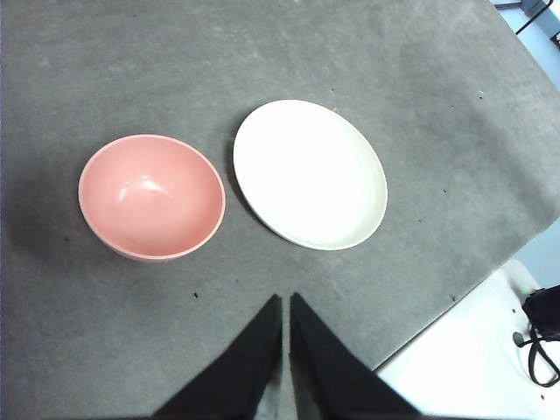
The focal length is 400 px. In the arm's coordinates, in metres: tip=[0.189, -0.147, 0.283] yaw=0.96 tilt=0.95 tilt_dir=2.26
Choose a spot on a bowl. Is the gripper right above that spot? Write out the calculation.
Bowl: at (152, 196)
Spot straight below the gripper: (178, 399)
Offset right in the picture ≈ -0.053 m
Offset up in the picture ≈ 0.182 m
Picture right, in the arm's axes = (cos(yaw), sin(yaw)) = (cos(0.96), sin(0.96)) = (0.574, 0.819)
Picture up, in the arm's axes = (-sin(yaw), cos(yaw)) = (-0.819, 0.574)
Move = offset right * picture right + offset up * picture up = -0.053 * (0.574, 0.819) + 0.182 * (-0.819, 0.574) = (-0.179, 0.061) m
New position = tip + move = (0.189, -0.147) + (-0.179, 0.061) = (0.010, -0.086) m
Distance to move = sqrt((-0.179)^2 + 0.061^2) = 0.189 m
Lined up (within 0.02 m)? 0.189 >= 0.02, so no
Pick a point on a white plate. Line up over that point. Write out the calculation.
White plate: at (310, 174)
Spot straight below the gripper: (178, 399)
Offset right in the picture ≈ 0.122 m
Offset up in the picture ≈ 0.253 m
Picture right, in the arm's axes = (cos(yaw), sin(yaw)) = (cos(0.96), sin(0.96)) = (0.574, 0.819)
Picture up, in the arm's axes = (-sin(yaw), cos(yaw)) = (-0.819, 0.574)
Move = offset right * picture right + offset up * picture up = 0.122 * (0.574, 0.819) + 0.253 * (-0.819, 0.574) = (-0.137, 0.245) m
New position = tip + move = (0.189, -0.147) + (-0.137, 0.245) = (0.052, 0.098) m
Distance to move = sqrt((-0.137)^2 + 0.245^2) = 0.281 m
Lined up to begin with (within 0.02 m)? 0.281 >= 0.02, so no
